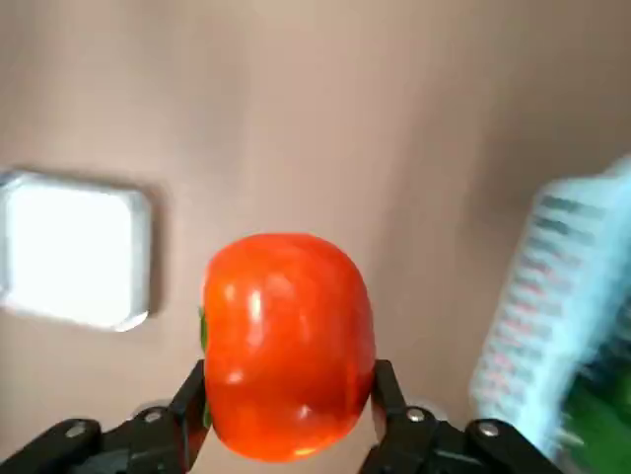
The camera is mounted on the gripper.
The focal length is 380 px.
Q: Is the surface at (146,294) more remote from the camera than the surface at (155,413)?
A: Yep.
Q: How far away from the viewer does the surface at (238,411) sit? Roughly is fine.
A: Roughly 120 mm.
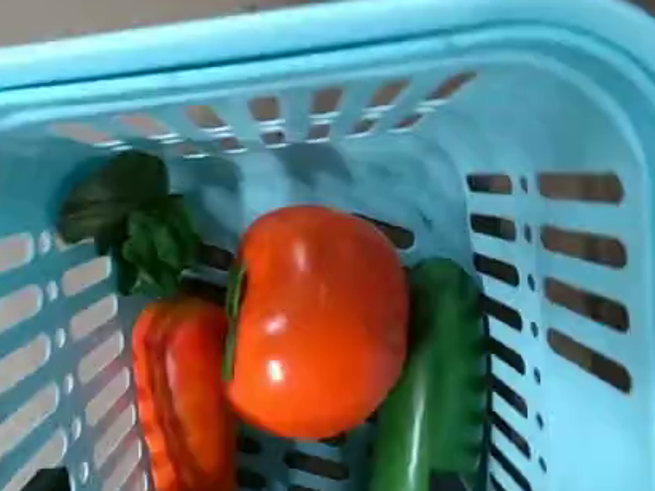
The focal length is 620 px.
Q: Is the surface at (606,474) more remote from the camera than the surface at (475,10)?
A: Yep.
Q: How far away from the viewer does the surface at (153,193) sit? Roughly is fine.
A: Roughly 241 mm.
